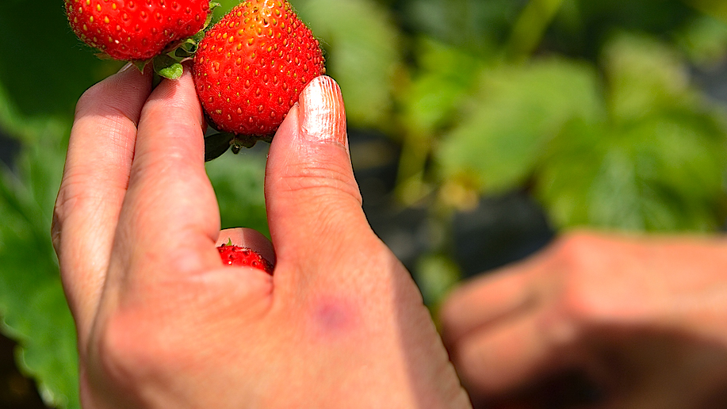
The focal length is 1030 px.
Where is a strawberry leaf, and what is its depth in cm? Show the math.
Position in the image: (642, 150)
Edge pixels: (552, 221), (709, 103)
Apparent size = sqrt((709 - 552)**2 + (221 - 103)**2) = 196 px
Physical size ~ 7.9 cm
Depth = focal length * physical size / apparent size = 1030 * 7.9 / 196 = 41.5 cm
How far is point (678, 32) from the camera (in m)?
0.545
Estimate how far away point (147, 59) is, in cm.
23.3
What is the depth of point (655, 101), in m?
0.438
